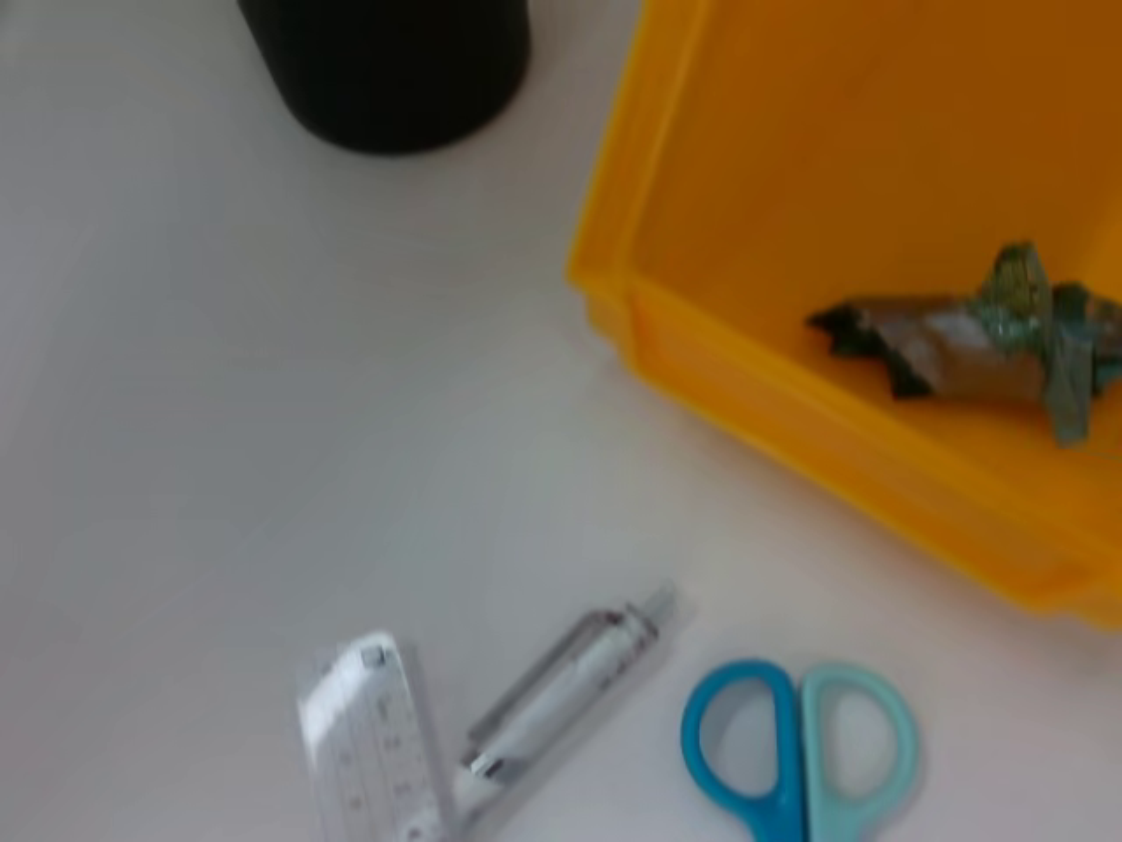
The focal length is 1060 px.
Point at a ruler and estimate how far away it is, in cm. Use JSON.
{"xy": [379, 784], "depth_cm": 24.1}
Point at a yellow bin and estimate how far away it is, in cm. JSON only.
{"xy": [809, 153], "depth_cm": 30.0}
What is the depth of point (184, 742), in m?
0.25
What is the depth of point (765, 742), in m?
0.25
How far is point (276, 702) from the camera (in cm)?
25.5
